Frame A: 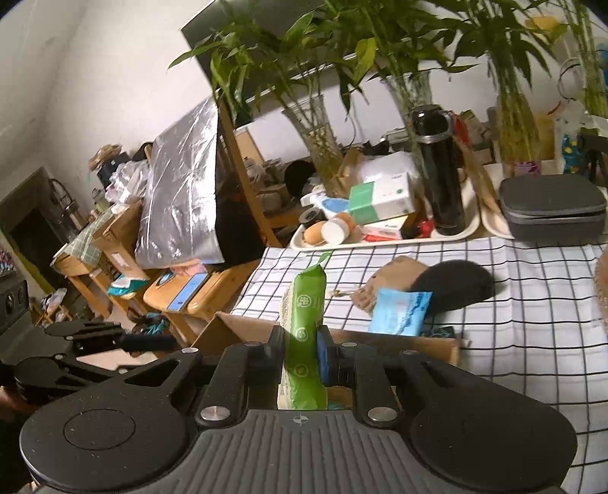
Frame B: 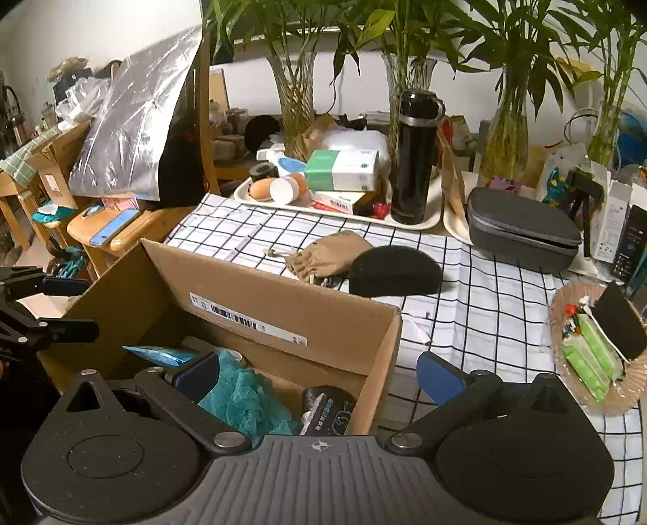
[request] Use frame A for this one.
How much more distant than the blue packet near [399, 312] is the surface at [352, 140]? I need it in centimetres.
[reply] About 76.3 cm further away.
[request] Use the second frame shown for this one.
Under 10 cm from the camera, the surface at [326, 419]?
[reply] no
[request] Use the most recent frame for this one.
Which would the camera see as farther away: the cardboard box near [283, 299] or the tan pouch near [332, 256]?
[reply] The tan pouch is further away.
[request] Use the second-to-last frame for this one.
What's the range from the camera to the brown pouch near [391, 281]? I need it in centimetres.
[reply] Close to 42.8 cm.
